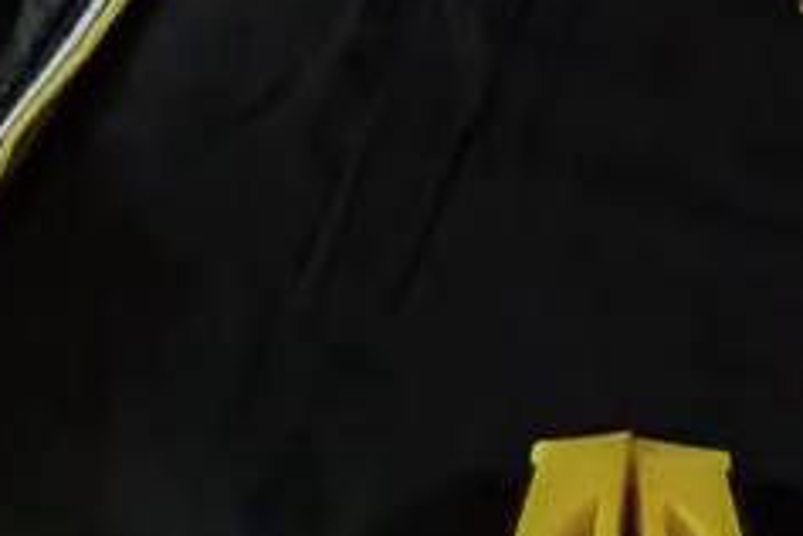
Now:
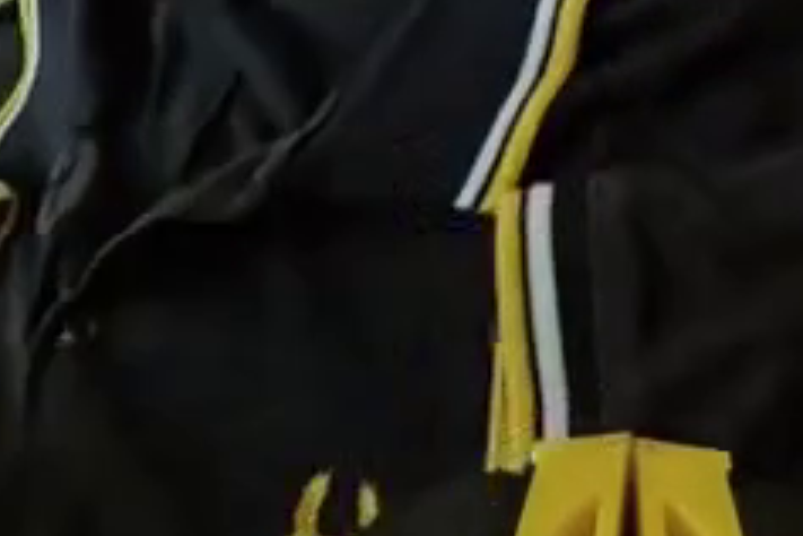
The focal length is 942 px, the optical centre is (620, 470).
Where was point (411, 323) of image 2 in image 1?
out of view
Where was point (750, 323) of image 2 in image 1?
out of view
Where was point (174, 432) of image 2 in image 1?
out of view
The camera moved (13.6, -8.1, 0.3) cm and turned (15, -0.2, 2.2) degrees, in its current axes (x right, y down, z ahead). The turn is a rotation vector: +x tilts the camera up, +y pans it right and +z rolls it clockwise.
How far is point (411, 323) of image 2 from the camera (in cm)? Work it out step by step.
Match in image 1: out of view, so can't triangulate
Depth by eye ≈ 24.8 cm
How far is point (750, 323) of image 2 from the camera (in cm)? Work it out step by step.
Match in image 1: out of view, so can't triangulate
Depth by eye ≈ 21.2 cm
